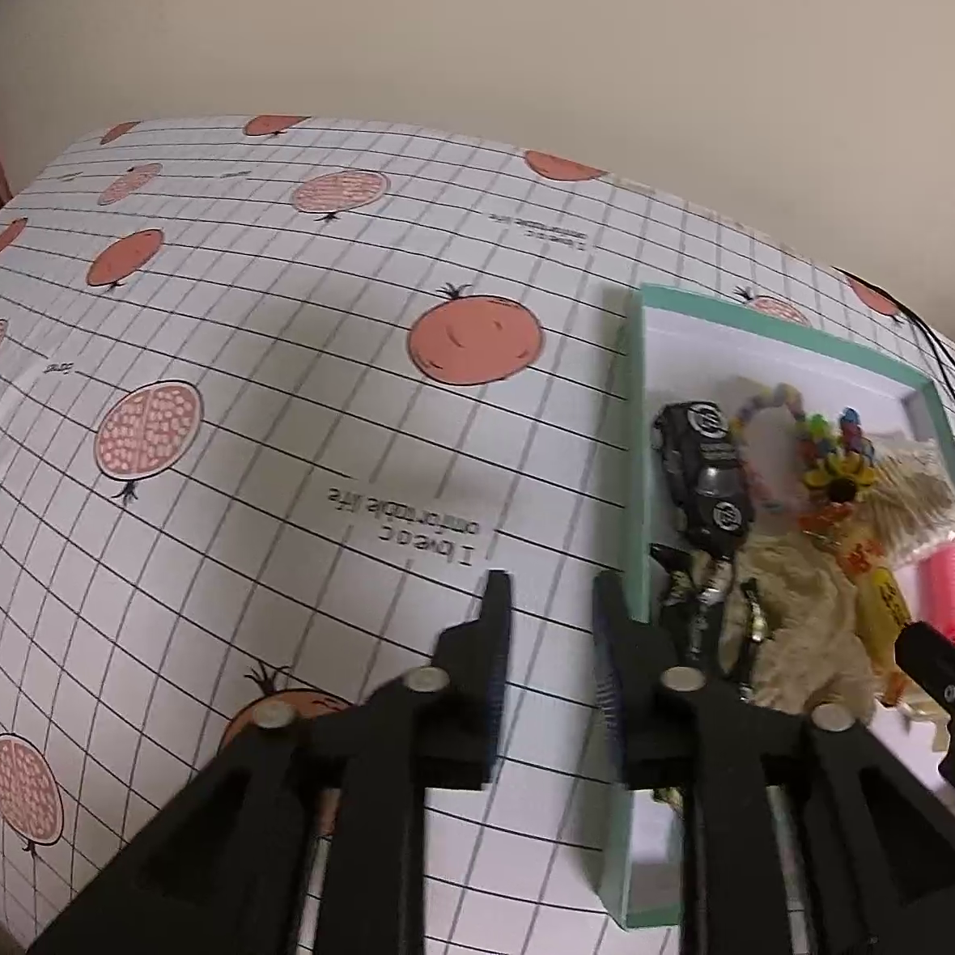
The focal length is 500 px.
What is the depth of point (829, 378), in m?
0.281
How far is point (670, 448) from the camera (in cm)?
21.5
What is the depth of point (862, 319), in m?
0.331
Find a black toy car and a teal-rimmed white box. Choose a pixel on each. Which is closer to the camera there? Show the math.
Black toy car: at (695, 445), depth ≈ 20.2 cm
Teal-rimmed white box: at (623, 883), depth ≈ 11.8 cm
Compare the depths: 11.8 < 20.2
Closer: teal-rimmed white box
